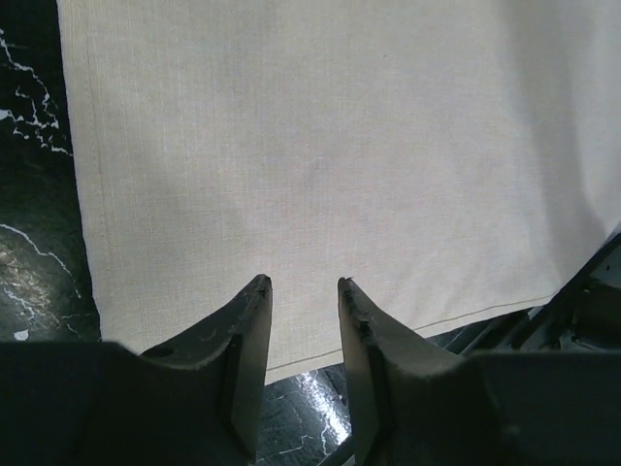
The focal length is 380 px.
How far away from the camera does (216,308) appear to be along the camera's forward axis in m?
0.212

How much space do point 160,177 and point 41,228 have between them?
0.183 feet

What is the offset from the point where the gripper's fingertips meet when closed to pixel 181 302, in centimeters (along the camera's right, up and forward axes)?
(-6.8, -1.6, 5.3)

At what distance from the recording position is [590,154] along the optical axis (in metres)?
0.358

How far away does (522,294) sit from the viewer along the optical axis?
35.0 cm

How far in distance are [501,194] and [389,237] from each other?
0.117 meters

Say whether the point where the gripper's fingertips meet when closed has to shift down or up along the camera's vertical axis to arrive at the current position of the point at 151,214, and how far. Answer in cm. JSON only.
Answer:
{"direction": "up", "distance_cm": 3.0}

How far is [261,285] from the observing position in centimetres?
12.8

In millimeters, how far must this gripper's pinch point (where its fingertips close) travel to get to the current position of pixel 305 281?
87

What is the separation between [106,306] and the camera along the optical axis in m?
0.184

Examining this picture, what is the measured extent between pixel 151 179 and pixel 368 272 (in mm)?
147

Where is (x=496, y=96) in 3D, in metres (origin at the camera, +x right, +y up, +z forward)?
(0.139, 0.106, 0.283)

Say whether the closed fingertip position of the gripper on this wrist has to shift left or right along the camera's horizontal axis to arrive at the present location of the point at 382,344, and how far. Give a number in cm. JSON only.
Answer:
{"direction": "right", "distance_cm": 1.7}

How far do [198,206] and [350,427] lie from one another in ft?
0.463

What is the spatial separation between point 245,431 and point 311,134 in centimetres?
17.0

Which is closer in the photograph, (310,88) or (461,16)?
(310,88)

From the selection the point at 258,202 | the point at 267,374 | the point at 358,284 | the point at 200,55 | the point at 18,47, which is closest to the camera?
the point at 18,47

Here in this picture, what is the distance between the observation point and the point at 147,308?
194 mm

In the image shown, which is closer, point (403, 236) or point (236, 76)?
point (236, 76)

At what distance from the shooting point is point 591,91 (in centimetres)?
33.9

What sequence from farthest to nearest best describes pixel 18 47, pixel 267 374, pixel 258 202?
pixel 267 374, pixel 258 202, pixel 18 47

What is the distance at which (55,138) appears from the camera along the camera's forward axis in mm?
162

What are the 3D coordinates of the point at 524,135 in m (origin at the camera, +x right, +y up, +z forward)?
(0.174, 0.083, 0.307)

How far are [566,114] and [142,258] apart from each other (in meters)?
0.358

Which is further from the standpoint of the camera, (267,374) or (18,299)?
(267,374)

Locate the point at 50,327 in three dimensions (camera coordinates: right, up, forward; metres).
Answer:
(-0.122, -0.043, 0.175)

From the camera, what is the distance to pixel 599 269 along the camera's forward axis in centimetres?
39.2
